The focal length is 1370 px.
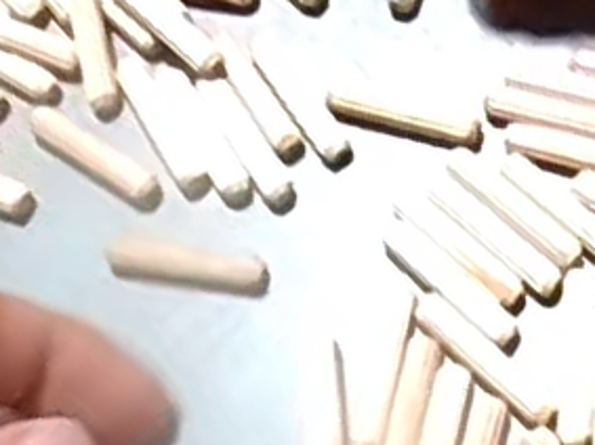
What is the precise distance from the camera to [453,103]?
0.249 metres

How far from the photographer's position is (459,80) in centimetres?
25.1

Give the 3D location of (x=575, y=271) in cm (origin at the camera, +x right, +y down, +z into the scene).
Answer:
(4.8, 0.9, 23.5)

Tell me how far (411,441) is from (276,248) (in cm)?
4.4

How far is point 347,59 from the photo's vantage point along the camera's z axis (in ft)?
0.844

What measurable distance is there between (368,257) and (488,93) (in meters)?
0.038

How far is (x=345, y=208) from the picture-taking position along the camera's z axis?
9.79 inches

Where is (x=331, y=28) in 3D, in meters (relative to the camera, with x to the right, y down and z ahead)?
(0.006, -0.037, 0.261)

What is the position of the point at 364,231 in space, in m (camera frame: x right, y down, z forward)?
(0.012, 0.002, 0.246)

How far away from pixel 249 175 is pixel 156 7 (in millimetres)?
39

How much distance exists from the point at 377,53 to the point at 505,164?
3.4 cm

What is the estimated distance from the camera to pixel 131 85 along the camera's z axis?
0.262 m

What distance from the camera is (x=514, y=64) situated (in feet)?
0.821

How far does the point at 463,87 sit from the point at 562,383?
5.8 cm

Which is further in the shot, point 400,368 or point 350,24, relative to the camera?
point 350,24

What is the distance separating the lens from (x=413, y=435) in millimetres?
230

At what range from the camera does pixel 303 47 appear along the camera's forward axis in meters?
0.260

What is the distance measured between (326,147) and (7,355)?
0.070 metres

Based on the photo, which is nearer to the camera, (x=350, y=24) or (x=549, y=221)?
(x=549, y=221)

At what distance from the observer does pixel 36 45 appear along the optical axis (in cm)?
26.7
